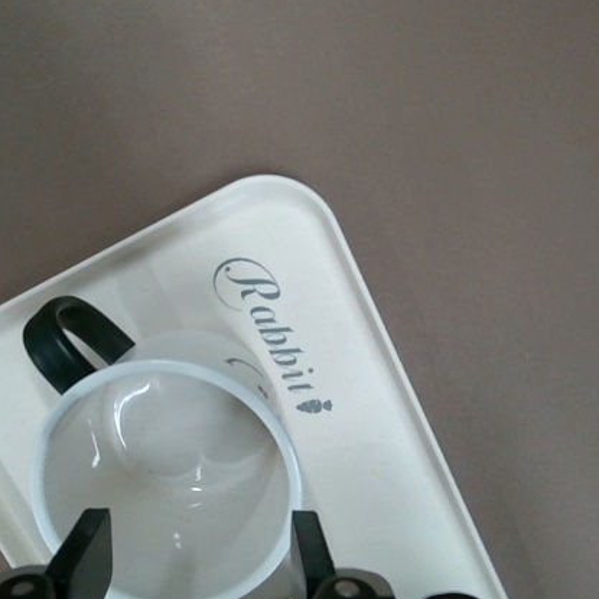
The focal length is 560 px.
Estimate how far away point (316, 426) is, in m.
0.275
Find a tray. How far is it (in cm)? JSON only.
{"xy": [250, 264], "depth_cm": 26.1}
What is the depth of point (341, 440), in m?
0.277
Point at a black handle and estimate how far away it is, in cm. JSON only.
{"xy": [61, 363], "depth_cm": 20.1}
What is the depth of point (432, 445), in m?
0.267
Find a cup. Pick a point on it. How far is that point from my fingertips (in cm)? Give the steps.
Where the fingertips would meet: pixel (199, 558), depth ≈ 16.4 cm
Cup: pixel (169, 438), depth ≈ 27.6 cm
Forward = object depth - fingertip depth = 27.6 - 16.4 = 11.2 cm
Right of the fingertips ≈ -2.1 cm
Down from the fingertips ≈ -1.7 cm
Distance = sqrt(forward^2 + right^2 + down^2) = sqrt(11.2^2 + (-2.1)^2 + (-1.7)^2) = 11.5 cm
